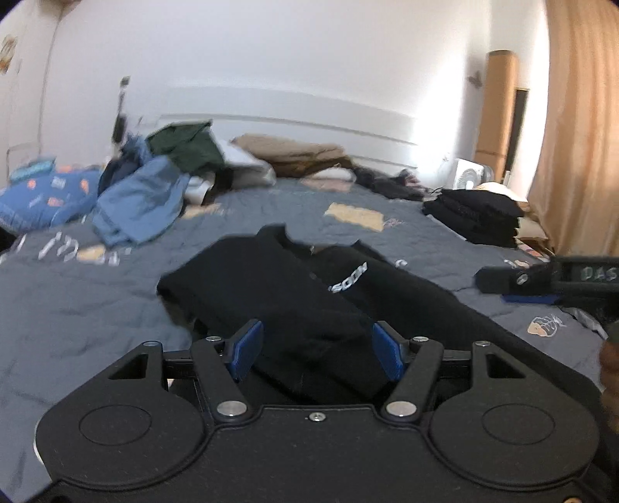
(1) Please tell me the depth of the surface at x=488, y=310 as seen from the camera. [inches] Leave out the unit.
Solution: 17.8
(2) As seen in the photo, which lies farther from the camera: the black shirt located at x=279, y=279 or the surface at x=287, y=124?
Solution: surface at x=287, y=124
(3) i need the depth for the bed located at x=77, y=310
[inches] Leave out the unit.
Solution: 10.9
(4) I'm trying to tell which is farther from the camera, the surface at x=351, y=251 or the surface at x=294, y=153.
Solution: surface at x=294, y=153
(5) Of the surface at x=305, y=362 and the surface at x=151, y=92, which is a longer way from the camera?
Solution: surface at x=151, y=92
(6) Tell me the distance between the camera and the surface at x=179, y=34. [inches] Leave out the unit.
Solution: 49.6
